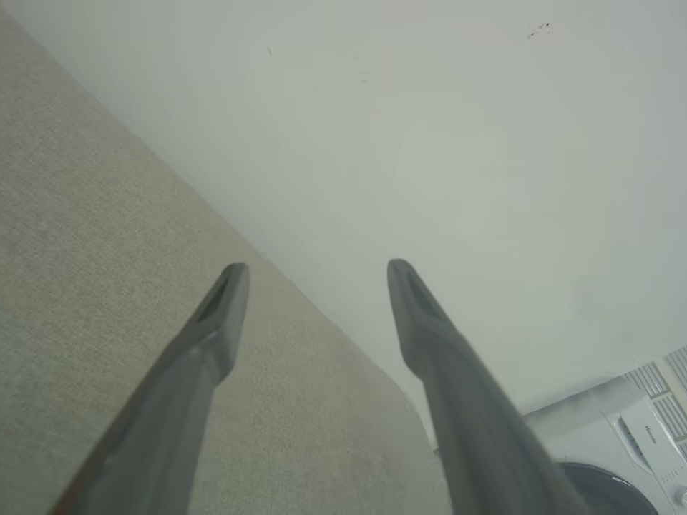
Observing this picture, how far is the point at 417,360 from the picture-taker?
81 mm

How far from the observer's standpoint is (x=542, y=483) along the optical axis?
0.169 ft

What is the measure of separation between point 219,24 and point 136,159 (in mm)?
247

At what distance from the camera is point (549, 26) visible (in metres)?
0.516

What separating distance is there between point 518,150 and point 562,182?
0.136 m

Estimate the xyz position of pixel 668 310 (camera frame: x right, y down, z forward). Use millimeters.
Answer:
(915, 149, 980)

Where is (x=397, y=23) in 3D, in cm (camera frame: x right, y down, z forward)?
(7.6, -33.2, 48.3)

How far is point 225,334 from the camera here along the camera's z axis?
84 millimetres

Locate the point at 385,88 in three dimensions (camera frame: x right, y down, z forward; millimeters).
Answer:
(64, -261, 532)

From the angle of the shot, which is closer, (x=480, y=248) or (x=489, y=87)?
(x=489, y=87)

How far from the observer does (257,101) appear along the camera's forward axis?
51.3 cm

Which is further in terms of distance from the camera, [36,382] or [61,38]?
[61,38]

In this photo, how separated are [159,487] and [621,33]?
783 mm

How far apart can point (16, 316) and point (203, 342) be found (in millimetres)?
165

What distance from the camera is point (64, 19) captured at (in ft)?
1.361

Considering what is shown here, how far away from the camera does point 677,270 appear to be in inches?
35.10

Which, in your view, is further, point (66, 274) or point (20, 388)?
point (66, 274)

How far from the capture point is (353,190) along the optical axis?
0.625m

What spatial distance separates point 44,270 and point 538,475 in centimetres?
24.9

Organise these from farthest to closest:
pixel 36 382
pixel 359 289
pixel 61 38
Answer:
pixel 359 289 → pixel 61 38 → pixel 36 382

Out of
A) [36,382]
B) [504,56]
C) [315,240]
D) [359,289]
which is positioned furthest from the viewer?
[359,289]

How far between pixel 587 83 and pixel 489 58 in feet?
0.635

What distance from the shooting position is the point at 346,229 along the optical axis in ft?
2.200
